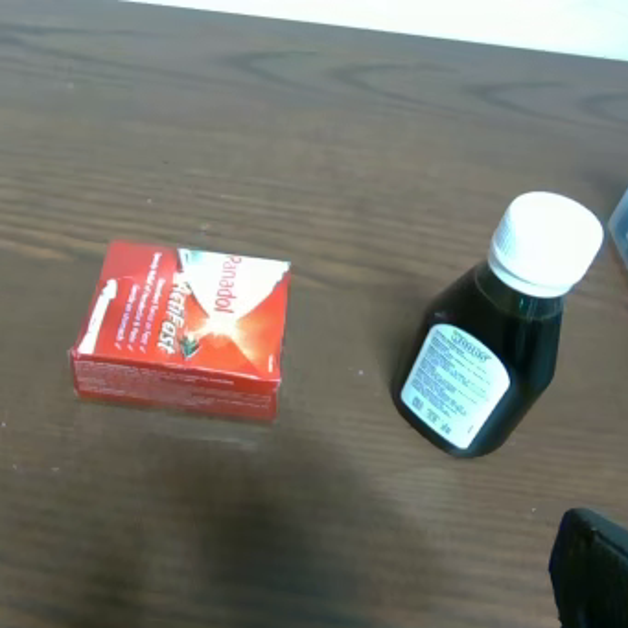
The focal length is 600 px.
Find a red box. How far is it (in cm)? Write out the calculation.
Position in the image: (179, 348)
Edge pixels: (89, 317), (283, 342)
Span in the image = sqrt((283 - 89)**2 + (342 - 317)**2) = 196 px
True span ~ 8.1 cm
Depth = focal length * true span / span in the image = 600 * 8.1 / 196 = 24.8 cm
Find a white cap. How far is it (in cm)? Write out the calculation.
Position in the image: (547, 240)
Edge pixels: (521, 292), (567, 200)
Span in the image = sqrt((567 - 521)**2 + (292 - 200)**2) = 103 px
True span ~ 3.3 cm
Depth = focal length * true span / span in the image = 600 * 3.3 / 103 = 19.2 cm
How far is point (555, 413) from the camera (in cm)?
27.6
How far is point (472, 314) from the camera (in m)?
0.21
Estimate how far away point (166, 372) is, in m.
0.24
